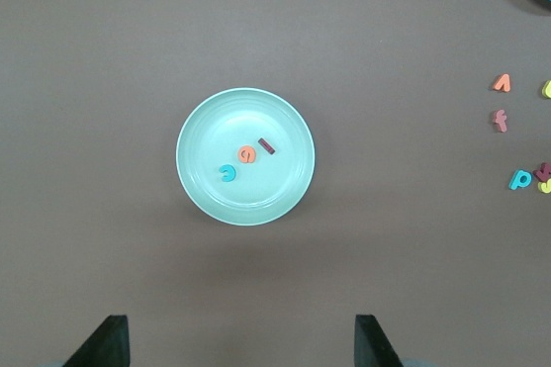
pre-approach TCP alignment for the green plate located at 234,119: 0.037 meters left; 0.113 meters up
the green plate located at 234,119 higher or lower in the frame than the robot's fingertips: higher
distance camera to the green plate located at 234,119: 0.557 meters
